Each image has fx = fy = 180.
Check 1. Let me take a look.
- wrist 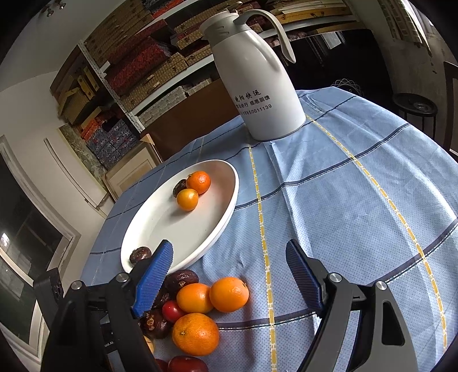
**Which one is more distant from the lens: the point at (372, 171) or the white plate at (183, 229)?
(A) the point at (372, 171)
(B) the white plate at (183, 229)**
B

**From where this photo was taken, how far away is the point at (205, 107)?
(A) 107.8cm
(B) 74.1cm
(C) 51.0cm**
A

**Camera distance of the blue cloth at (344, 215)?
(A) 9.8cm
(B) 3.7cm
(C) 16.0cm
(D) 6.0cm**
C

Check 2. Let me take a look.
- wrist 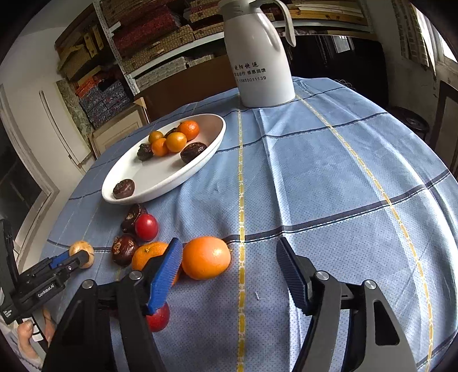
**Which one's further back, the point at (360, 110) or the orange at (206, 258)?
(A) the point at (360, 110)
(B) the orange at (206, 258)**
A

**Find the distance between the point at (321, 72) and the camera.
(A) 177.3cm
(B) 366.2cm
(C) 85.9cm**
A

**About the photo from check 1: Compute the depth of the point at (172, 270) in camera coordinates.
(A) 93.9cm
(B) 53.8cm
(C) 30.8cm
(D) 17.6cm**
D

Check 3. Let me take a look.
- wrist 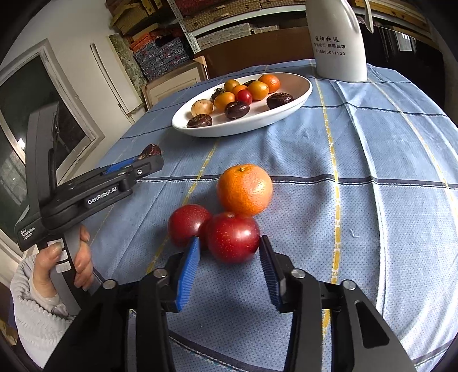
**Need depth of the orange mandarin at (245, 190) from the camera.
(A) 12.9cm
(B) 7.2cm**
A

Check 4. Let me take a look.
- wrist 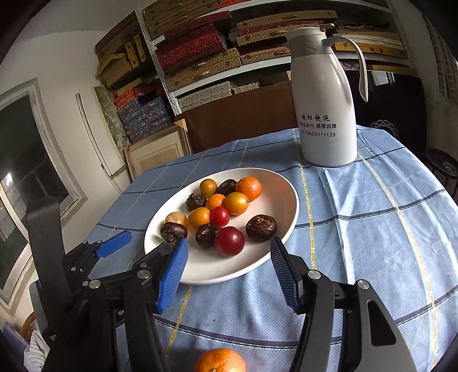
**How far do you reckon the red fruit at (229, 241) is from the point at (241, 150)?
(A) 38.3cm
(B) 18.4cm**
A

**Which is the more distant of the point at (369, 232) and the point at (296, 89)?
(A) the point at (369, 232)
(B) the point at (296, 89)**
B

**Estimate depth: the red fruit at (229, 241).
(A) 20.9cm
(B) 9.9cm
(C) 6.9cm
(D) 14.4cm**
A

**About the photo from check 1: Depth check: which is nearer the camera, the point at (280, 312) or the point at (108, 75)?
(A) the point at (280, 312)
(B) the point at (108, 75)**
A

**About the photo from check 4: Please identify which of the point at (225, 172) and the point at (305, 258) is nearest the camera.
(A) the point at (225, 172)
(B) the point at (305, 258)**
B

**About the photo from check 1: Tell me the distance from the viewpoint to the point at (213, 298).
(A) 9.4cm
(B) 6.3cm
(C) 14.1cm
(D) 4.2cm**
C

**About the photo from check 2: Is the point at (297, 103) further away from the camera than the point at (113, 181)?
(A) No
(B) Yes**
B

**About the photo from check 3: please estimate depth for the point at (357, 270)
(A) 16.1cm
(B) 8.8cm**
B

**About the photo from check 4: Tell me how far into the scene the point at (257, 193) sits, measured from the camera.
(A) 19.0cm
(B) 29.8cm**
B

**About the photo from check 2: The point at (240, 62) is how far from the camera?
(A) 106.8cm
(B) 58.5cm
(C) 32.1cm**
C

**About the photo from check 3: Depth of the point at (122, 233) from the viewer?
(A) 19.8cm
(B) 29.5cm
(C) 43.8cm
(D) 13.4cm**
A

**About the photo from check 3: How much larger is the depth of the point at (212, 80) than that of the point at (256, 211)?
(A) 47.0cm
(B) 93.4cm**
A

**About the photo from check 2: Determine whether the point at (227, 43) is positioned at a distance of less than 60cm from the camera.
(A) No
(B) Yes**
B

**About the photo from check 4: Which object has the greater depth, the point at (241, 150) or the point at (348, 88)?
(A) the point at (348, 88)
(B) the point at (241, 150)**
B

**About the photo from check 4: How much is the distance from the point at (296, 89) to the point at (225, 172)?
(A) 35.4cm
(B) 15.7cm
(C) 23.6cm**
C

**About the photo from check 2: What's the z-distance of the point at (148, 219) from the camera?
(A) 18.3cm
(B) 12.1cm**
A

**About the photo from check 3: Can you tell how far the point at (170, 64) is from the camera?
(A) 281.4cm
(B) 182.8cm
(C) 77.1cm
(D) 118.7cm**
D

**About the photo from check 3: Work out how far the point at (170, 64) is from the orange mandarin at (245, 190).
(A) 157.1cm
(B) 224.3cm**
A

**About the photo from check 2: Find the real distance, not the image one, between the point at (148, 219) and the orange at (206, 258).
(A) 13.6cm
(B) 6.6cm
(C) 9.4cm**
C

